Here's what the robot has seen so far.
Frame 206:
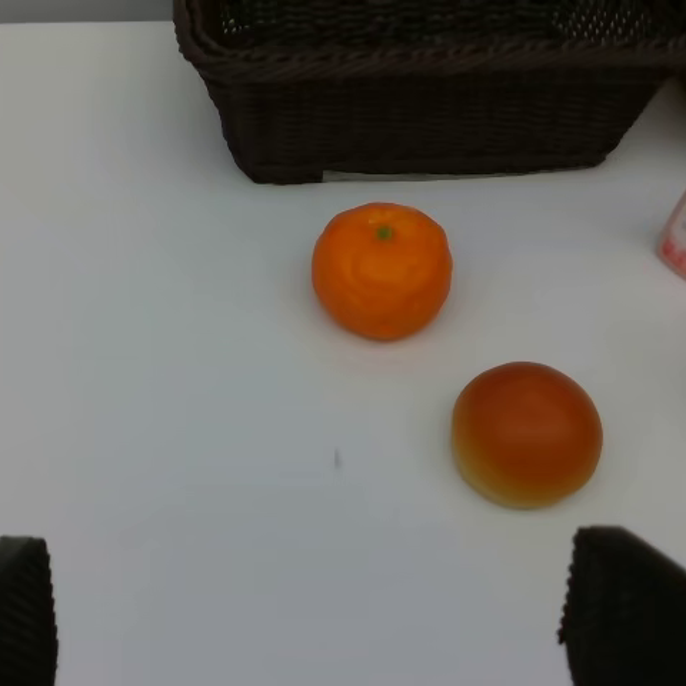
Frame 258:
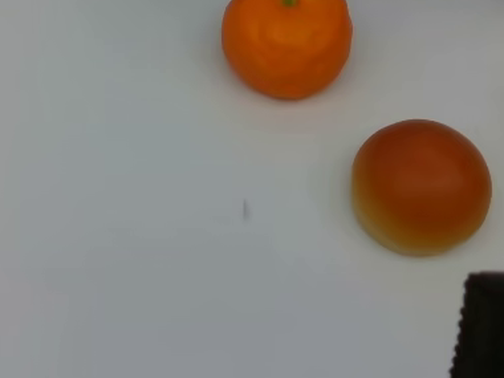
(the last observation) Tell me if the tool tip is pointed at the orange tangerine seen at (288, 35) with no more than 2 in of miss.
nope
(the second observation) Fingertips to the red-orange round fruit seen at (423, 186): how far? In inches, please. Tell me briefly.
It's 9.9 in.
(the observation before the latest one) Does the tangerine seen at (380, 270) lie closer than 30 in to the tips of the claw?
yep
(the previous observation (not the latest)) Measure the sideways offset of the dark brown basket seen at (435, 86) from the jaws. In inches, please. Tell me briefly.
Approximately 2.9 in right.
